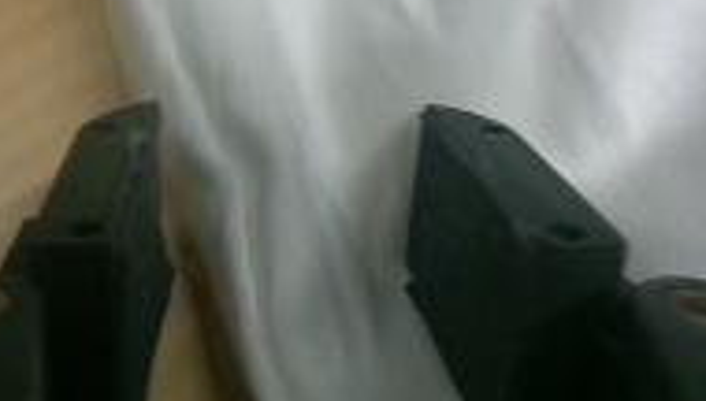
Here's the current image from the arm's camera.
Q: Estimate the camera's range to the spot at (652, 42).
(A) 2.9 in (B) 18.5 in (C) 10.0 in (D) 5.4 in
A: D
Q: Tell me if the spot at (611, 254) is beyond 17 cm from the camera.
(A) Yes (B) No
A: B
